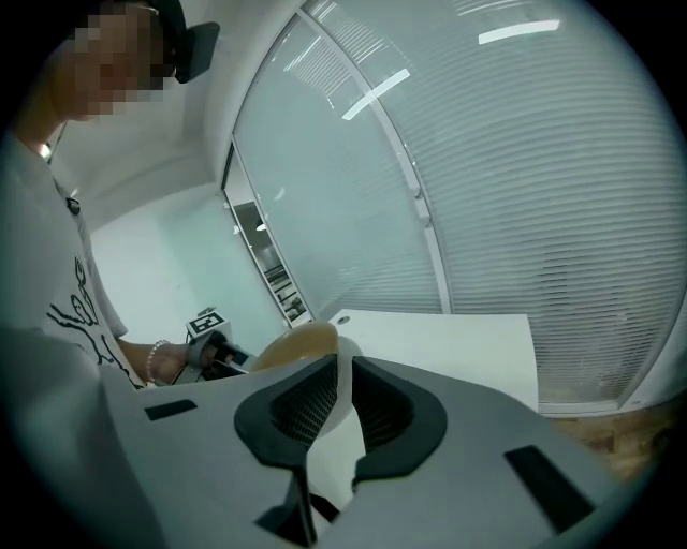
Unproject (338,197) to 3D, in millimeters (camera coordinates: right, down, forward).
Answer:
(-26, -343, 709)

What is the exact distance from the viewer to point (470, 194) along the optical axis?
0.386 m

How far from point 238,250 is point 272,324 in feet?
3.545

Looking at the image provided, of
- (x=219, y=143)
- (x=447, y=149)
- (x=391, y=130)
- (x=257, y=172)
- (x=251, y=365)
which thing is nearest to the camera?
(x=251, y=365)

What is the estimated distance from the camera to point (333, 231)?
0.826 m

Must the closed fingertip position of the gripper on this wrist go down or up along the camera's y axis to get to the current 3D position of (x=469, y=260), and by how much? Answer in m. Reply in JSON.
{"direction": "up", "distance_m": 0.094}

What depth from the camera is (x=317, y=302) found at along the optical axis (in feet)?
4.201

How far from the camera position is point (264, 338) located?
6.502 ft

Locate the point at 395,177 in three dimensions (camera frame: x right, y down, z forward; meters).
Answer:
(0.182, -0.337, 0.516)

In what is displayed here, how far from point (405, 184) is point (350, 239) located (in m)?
0.356

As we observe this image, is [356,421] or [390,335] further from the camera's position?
[390,335]

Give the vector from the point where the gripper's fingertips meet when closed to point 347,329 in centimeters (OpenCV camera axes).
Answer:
(2.0, 20.1, 58.8)

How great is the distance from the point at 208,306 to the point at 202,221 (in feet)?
3.418

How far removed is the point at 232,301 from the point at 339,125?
2.087 meters

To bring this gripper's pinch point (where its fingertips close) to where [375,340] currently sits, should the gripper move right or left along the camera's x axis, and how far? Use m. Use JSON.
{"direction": "right", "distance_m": 0.118}

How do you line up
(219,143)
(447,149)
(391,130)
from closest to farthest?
(447,149) < (391,130) < (219,143)

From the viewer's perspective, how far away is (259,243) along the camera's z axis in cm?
240.9

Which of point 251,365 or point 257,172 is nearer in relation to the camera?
point 251,365

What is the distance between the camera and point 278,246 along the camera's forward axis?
128.9 cm

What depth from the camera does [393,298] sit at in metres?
0.760

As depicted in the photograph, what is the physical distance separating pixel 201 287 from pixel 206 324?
1.982m

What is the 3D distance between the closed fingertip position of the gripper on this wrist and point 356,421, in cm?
36.2

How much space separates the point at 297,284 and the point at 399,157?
1.187m

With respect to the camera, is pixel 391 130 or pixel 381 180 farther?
pixel 381 180

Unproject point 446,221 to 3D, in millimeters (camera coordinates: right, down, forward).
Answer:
(332, -167, 469)

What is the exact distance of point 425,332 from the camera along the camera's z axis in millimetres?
482

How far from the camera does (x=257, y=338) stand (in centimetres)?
191.8
